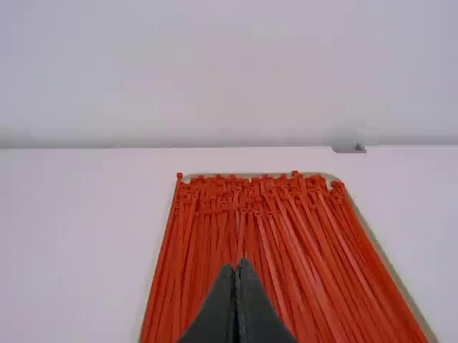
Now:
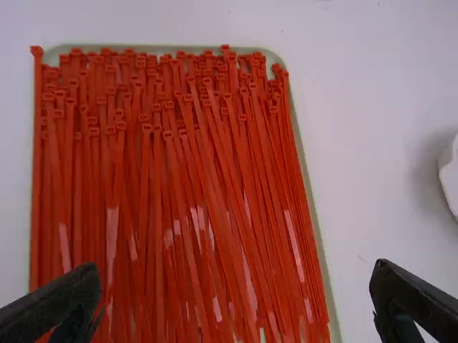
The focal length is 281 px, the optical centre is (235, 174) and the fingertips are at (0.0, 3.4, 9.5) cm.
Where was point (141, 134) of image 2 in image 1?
[239, 214]
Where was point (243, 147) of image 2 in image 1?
[316, 222]
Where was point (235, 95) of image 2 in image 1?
[305, 195]
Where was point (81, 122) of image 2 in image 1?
[199, 207]
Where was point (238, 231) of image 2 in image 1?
[317, 271]
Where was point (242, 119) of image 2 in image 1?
[312, 207]
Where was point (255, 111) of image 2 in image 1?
[322, 202]
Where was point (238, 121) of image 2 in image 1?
[310, 208]
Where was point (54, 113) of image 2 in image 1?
[184, 201]
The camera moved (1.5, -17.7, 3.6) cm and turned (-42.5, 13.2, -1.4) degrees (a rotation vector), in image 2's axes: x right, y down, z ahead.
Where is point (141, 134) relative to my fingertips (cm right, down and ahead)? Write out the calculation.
In image 1: (239, 214)
Lens distortion: small
Without the rotation = (239, 214) rotated by (42.5, -13.2, 1.4) degrees = (166, -23)
Parallax in y = -23 - 134 = -157 px
Pixels from centre = -23 - 174 = -197 px
Depth = (focal length * move down - pixels from centre * move ahead) / parallax = (281 * (-17.7) - (-197) * 3.6) / (-157) = (-4973.7 - (-709.2)) / (-157) = -4264.5 / (-157) = 27.2 cm
Right of the camera = (x - centre x) * depth / focal length = (141 - 235) * 27.2 / 281 = -9.1 cm
Down from the camera = (y - centre y) * depth / focal length = (134 - 174) * 27.2 / 281 = -3.9 cm
From the fingertips = (right, down, depth) - fingertips = (-9.1, -3.9, 27.2) - (0.0, 3.4, 9.5) = (-9.1, -7.3, 17.7) cm
Would the fingertips close on that exact spot? no
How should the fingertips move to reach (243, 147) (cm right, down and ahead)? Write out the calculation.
In image 1: (316, 222)
Lens distortion: small
Without the rotation = (316, 222) rotated by (42.5, -13.2, 1.4) degrees = (255, -4)
Parallax in y = -4 - 147 = -151 px
Pixels from centre = -4 - 174 = -178 px
Depth = (focal length * move down - pixels from centre * move ahead) / parallax = (281 * (-17.7) - (-178) * 3.6) / (-151) = (-4973.7 - (-640.8)) / (-151) = -4332.9 / (-151) = 28.7 cm
Right of the camera = (x - centre x) * depth / focal length = (243 - 235) * 28.7 / 281 = 0.8 cm
Down from the camera = (y - centre y) * depth / focal length = (147 - 174) * 28.7 / 281 = -2.8 cm
From the fingertips = (right, down, depth) - fingertips = (0.8, -2.8, 28.7) - (0.0, 3.4, 9.5) = (0.8, -6.2, 19.2) cm
Would the fingertips close on that exact spot? no
